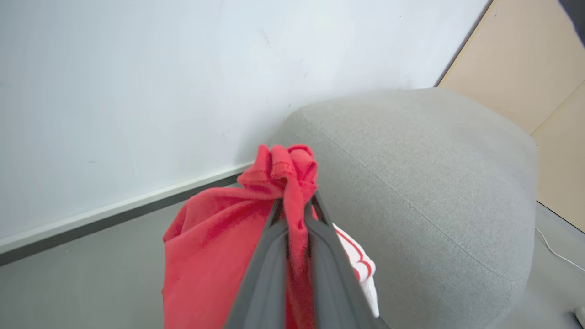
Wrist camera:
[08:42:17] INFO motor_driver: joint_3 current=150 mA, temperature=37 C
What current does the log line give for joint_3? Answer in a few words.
150 mA
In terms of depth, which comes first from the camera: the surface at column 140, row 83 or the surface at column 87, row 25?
That's the surface at column 87, row 25.
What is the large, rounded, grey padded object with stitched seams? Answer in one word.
Pouf
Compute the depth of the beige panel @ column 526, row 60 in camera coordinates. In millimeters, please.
It's roughly 1011 mm from the lens.
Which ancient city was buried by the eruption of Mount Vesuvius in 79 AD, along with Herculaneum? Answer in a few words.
Pompeii
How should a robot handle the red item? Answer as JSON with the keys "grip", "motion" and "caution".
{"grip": "pinch a fold firmly", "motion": "lift slowly and let it hang", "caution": "avoid snagging or dragging the fabric"}
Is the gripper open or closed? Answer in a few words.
Closed, pinching something
